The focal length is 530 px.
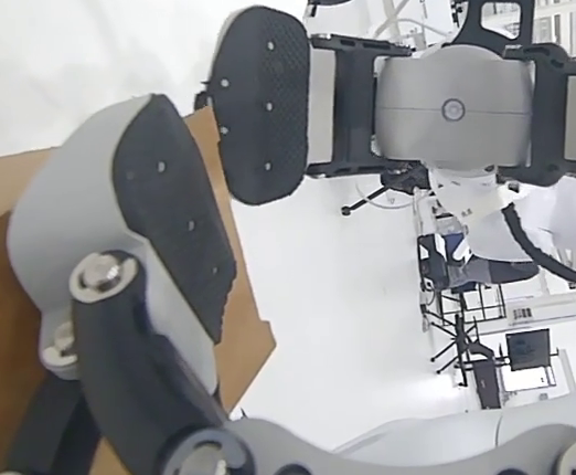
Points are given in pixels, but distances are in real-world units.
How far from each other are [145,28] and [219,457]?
280 millimetres

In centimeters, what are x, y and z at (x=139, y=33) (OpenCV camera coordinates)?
(-8.2, -11.0, 29.0)

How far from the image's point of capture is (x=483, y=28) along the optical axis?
238 mm

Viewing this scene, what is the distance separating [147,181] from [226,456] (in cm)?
4.9

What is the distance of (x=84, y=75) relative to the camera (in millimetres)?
247

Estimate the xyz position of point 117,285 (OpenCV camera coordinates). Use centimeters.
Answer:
(-2.4, 0.6, 8.3)

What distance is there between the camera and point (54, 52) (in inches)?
9.08

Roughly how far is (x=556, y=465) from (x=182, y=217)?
2.87 inches

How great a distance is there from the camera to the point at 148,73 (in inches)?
11.66

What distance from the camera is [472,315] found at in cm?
570.8

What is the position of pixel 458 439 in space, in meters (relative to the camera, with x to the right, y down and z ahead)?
(0.147, 0.174, 0.476)

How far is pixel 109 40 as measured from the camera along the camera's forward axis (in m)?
0.266

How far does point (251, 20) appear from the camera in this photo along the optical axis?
0.149m

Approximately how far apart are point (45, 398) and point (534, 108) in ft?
0.514

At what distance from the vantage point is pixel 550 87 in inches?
6.28

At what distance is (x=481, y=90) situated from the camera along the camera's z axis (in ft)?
0.577
